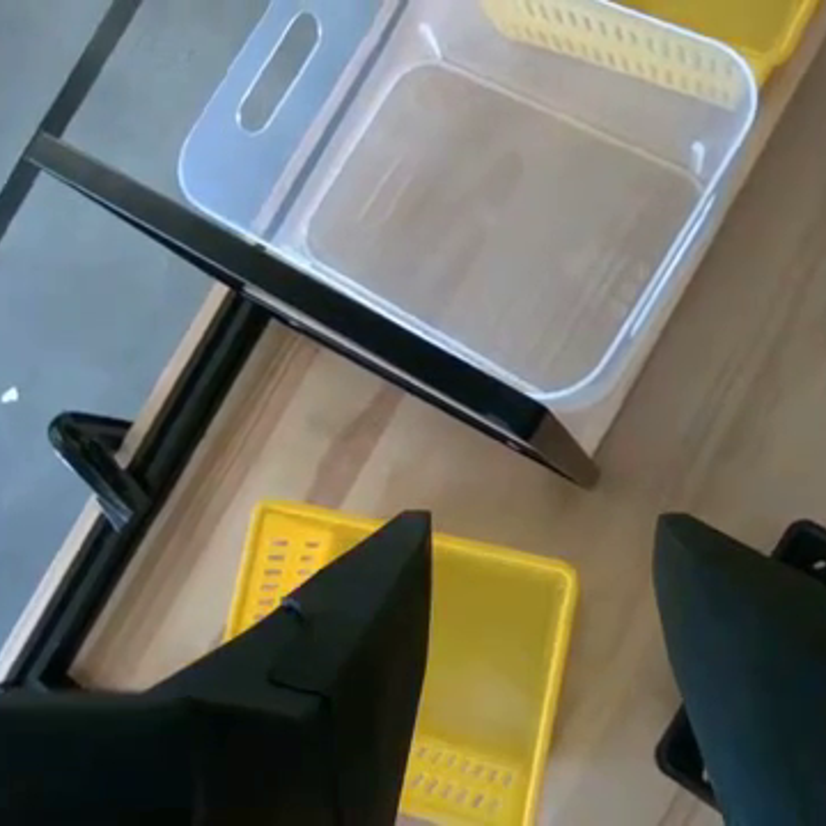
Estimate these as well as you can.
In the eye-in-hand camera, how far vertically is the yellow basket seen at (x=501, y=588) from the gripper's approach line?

Down by 15.0 centimeters

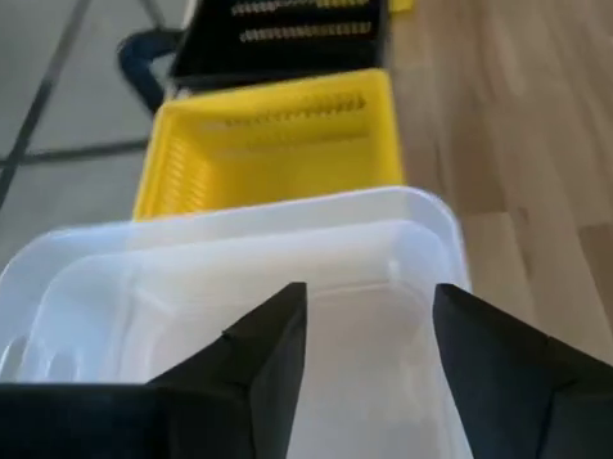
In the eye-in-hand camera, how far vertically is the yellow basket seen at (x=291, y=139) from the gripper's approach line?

Up by 1.3 centimeters

